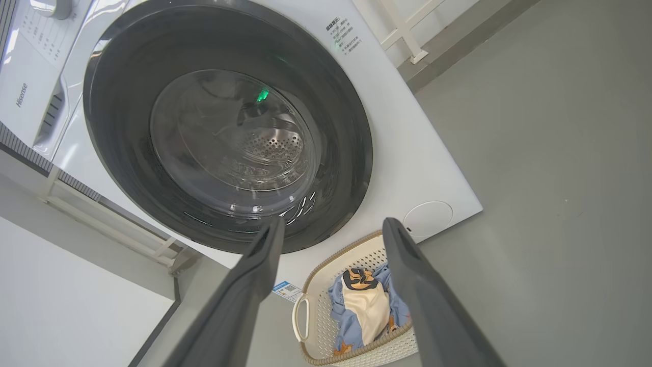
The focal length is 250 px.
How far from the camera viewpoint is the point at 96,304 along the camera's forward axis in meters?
1.422

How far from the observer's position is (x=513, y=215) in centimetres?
50.2

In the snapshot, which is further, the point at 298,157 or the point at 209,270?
the point at 209,270

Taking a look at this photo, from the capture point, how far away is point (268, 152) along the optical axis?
0.498m

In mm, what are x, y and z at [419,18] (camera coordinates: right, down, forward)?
(396, -669, 1021)

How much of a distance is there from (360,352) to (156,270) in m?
1.722

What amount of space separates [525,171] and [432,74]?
2.203ft

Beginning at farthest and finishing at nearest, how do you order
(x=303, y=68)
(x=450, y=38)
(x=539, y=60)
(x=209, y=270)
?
(x=209, y=270), (x=450, y=38), (x=539, y=60), (x=303, y=68)

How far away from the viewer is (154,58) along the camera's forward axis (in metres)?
0.346

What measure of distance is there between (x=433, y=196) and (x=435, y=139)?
0.130 meters

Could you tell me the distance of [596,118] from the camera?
50.2cm

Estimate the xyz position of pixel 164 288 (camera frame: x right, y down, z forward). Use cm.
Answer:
(-98.4, 66.0, 154.0)

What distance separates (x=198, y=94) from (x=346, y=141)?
256mm

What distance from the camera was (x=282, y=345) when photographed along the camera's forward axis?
0.710 meters

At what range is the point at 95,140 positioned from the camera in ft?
1.340

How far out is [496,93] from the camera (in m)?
0.763

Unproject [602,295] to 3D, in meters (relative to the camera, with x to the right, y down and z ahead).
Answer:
(0.403, 0.165, 0.340)

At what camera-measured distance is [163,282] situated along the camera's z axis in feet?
5.189

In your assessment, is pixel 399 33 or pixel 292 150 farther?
pixel 399 33

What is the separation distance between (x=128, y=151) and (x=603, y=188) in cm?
83.1

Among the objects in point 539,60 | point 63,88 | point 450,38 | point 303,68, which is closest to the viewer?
point 303,68

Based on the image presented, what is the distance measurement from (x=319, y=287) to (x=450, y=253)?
1.013 feet
